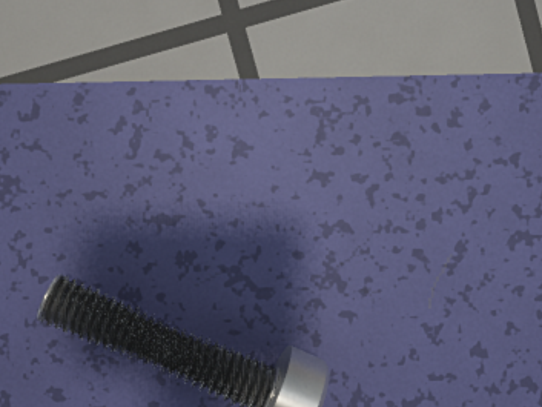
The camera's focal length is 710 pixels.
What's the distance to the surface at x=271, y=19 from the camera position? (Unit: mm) 139 millimetres
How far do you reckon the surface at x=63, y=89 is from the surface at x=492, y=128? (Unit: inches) 3.3 inches
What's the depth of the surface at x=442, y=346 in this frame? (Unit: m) 0.142 metres
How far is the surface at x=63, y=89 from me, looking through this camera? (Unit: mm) 137 millimetres
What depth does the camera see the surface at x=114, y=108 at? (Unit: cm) 13.8 centimetres
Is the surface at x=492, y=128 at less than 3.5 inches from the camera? no
